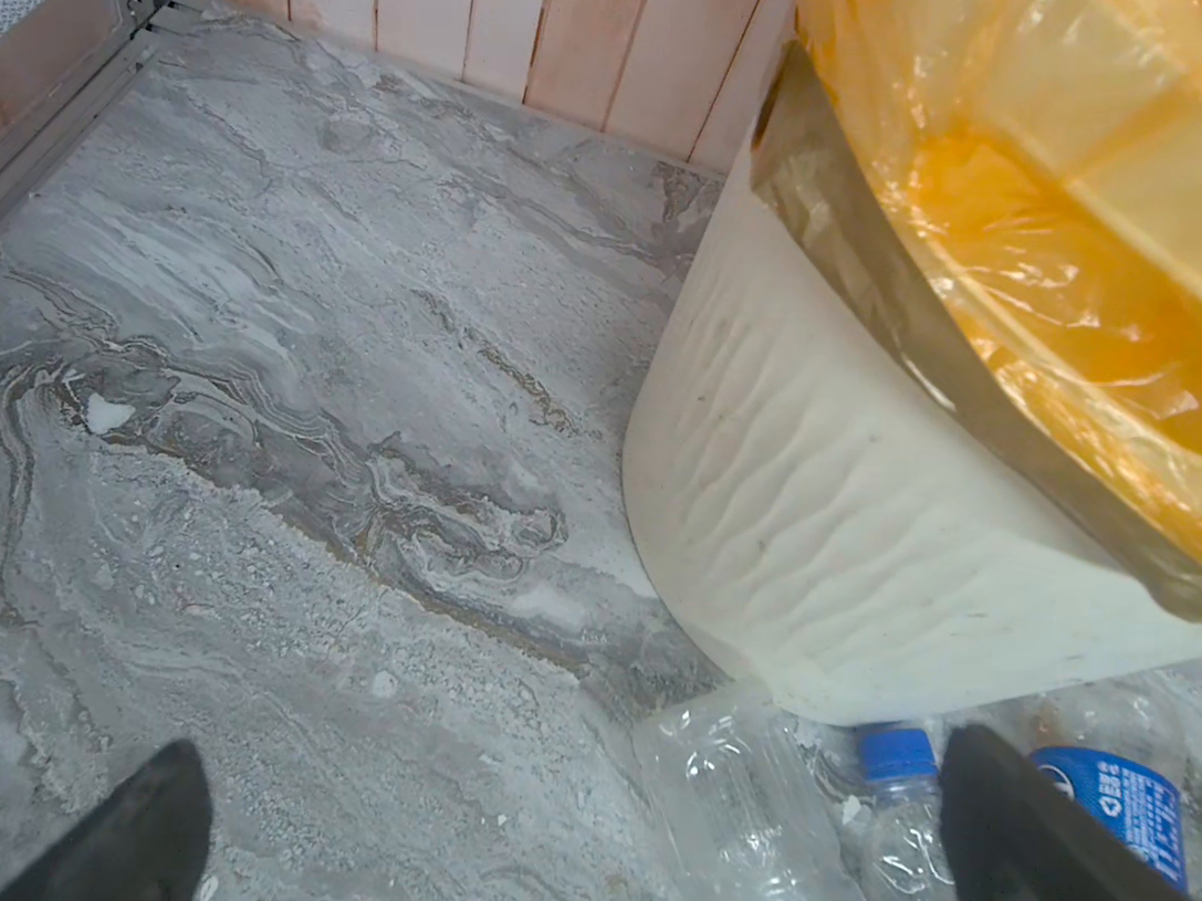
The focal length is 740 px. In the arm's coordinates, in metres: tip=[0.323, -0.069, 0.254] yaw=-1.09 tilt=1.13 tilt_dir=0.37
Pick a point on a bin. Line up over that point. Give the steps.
Bin: at (821, 493)
Spot straight below the gripper: (419, 899)
Error right in the picture ≈ 0.104 m
Error up in the picture ≈ 0.093 m
Picture right, in the arm's axes = (cos(yaw), sin(yaw)) = (cos(-1.09), sin(-1.09)) = (0.462, -0.887)
Picture up, in the arm's axes = (-sin(yaw), cos(yaw)) = (0.887, 0.462)
Move = error right × picture right + error up × picture up = 0.104 × (0.462, -0.887) + 0.093 × (0.887, 0.462) = (0.131, -0.049) m
Target = tip + move = (0.323, -0.069) + (0.131, -0.049) = (0.454, -0.118) m
Length of the move = √(0.131² + (-0.049)²) = 0.140 m
Lined up already (within 0.02 m)? 0.140 ≥ 0.02, so no
